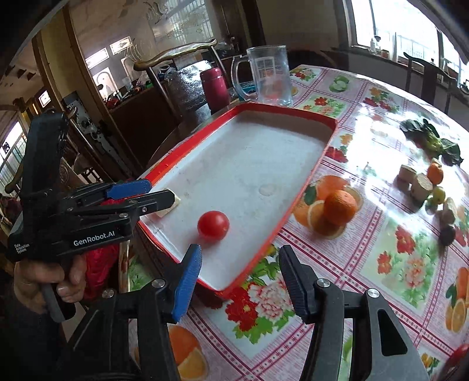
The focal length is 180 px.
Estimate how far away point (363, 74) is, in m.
0.927
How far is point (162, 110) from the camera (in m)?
0.989
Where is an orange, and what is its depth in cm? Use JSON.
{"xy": [341, 207], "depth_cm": 15.4}
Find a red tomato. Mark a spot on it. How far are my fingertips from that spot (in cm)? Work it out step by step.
Where the fingertips would meet: at (240, 251), depth ≈ 12.9 cm
Red tomato: at (213, 225), depth ≈ 17.6 cm
Forward = object depth - fingertip depth = 17.6 - 12.9 = 4.7 cm
Right of the fingertips ≈ -2.7 cm
Down from the fingertips ≈ -1.3 cm
Straight-line distance = √(forward² + right² + down²) = √(4.7² + (-2.7)² + (-1.3)²) = 5.6 cm
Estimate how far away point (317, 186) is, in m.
0.207
